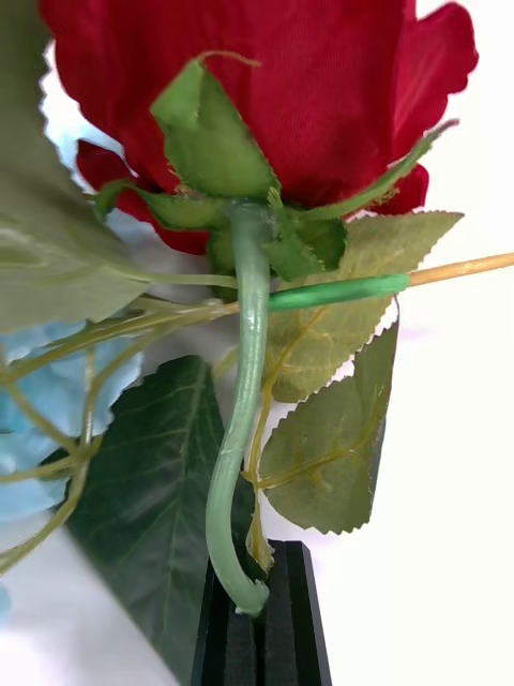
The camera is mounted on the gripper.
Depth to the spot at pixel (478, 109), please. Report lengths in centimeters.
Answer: That's 15.3 cm.
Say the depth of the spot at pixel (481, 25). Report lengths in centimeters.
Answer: Roughly 15.6 cm.
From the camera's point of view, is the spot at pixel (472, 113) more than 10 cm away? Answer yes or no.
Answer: Yes.
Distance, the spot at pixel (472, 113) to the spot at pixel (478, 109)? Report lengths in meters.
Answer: Close to 0.002 m.
